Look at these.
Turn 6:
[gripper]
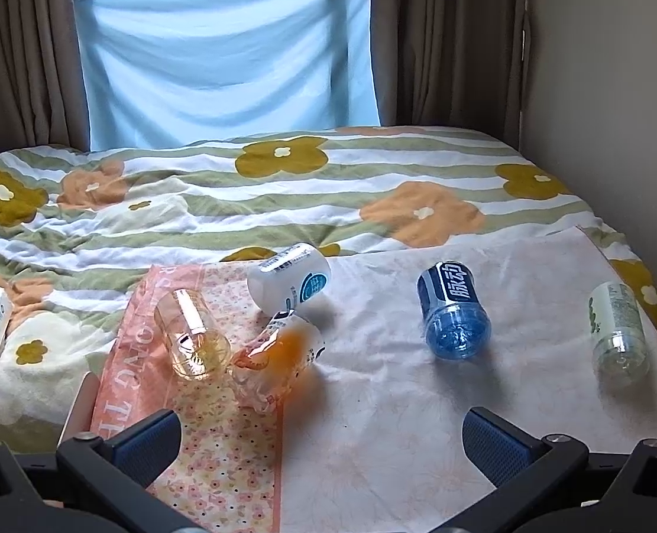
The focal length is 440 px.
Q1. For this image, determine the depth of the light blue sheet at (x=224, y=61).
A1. 147.6 cm

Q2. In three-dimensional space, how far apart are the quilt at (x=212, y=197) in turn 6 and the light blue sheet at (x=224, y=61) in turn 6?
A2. 72.1 cm

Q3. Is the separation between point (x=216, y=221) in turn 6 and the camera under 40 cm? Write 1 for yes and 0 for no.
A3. 0

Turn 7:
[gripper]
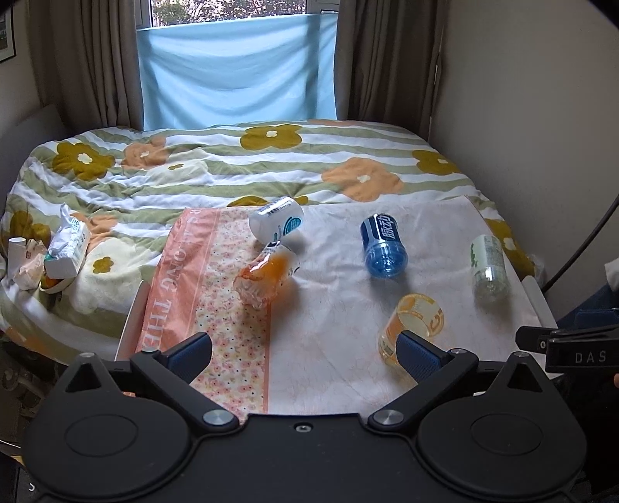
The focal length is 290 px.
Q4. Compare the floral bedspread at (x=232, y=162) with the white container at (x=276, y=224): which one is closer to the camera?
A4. The white container

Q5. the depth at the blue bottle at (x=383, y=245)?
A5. 40.1 cm

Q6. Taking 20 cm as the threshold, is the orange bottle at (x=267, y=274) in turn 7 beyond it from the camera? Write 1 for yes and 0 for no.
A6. 1

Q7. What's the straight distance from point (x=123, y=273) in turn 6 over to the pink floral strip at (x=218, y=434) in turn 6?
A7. 62.9 cm

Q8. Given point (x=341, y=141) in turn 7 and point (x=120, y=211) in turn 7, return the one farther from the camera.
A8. Point (x=341, y=141) in turn 7

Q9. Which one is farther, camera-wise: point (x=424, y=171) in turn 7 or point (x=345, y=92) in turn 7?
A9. Point (x=345, y=92) in turn 7

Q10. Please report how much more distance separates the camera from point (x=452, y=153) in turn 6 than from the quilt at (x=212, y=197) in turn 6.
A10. 19.3 cm

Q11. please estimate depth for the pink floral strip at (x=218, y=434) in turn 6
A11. 35.9 cm

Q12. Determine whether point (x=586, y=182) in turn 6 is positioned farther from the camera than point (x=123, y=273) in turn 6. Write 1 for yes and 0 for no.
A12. 1

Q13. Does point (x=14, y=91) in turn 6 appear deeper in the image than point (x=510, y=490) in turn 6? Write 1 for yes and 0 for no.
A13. 1

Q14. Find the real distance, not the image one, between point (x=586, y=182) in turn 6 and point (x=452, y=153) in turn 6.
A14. 43.3 cm

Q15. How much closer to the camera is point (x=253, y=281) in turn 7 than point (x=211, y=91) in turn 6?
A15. 116.8 cm

